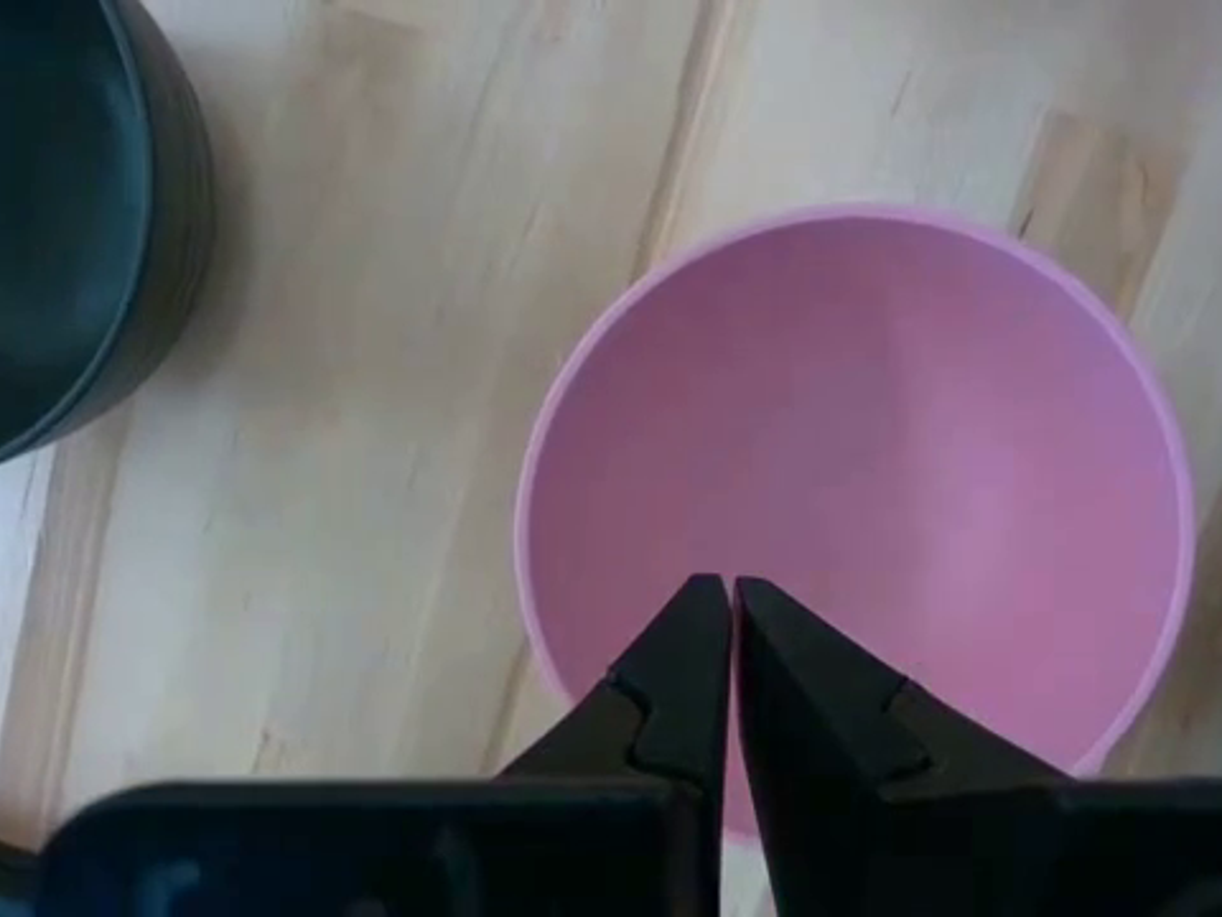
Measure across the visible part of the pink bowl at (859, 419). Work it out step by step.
Actual size ≈ 14.3 cm
Edge pixels: (537, 423), (1189, 521)
Apparent size = √((1189 − 537)² + (521 − 423)²) = 659 px
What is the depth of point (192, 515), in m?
0.267
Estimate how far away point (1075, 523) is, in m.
0.213
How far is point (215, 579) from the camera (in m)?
0.270
